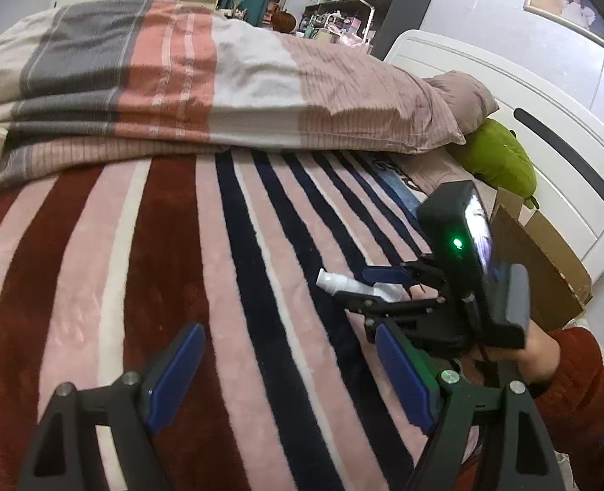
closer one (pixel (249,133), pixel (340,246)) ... Pixel (340,246).
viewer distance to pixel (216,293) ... 22.3 centimetres.
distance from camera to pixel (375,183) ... 54.1 centimetres.
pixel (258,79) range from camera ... 38.5 centimetres.
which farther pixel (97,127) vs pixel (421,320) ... Pixel (97,127).
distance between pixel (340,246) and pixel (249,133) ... 24.9 centimetres.
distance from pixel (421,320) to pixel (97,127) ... 45.6 centimetres.
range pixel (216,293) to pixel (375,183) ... 43.4 centimetres.
